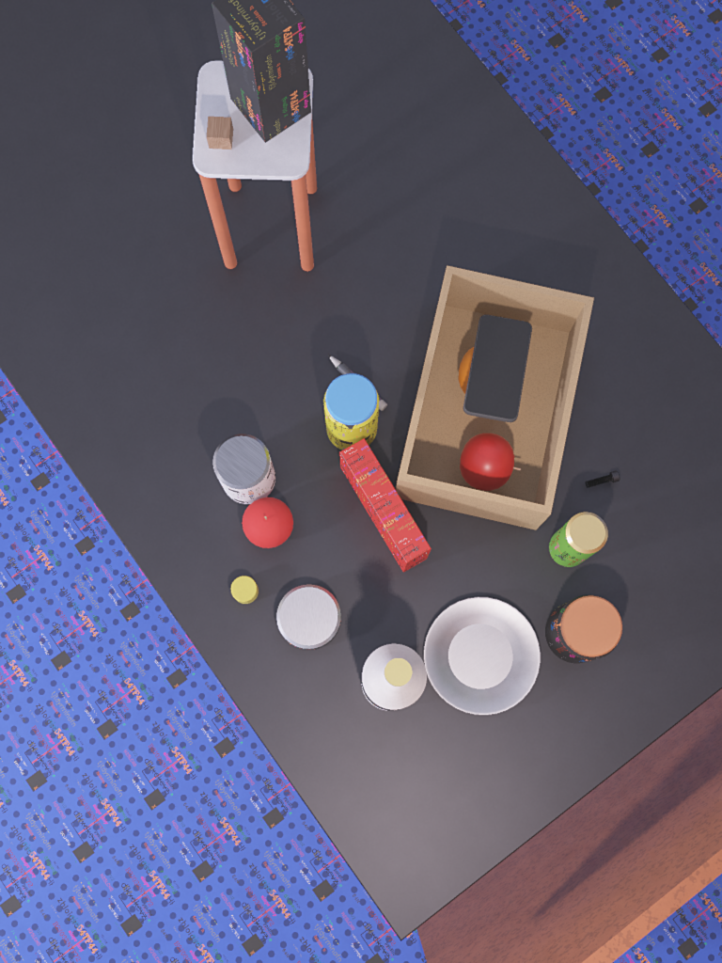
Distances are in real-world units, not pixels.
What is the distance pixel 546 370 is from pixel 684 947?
1.137 metres

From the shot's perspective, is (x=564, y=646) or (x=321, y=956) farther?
(x=321, y=956)

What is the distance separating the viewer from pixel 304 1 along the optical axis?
1.729 meters

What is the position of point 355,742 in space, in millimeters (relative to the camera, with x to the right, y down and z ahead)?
(-7, 346, 1500)

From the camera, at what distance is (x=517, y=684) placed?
59.21 inches

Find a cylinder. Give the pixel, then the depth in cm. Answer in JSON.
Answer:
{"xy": [244, 590], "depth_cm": 151.2}

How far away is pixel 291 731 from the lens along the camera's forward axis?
150.3cm

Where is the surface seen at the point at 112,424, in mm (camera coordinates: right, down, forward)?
(-349, -80, 1588)

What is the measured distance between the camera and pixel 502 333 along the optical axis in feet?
5.016

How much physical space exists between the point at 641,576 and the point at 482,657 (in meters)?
0.247

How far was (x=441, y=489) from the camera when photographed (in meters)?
1.449

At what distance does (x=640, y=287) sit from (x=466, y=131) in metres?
0.348

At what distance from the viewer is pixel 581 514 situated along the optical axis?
143.0 centimetres

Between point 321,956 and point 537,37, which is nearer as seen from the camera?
point 321,956

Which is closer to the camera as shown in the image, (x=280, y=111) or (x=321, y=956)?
(x=280, y=111)

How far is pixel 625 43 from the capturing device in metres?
2.421

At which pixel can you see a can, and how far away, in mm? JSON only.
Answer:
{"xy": [308, 617], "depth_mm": 1499}

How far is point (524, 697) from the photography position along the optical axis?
4.897 feet

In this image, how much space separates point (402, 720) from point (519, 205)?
2.494ft
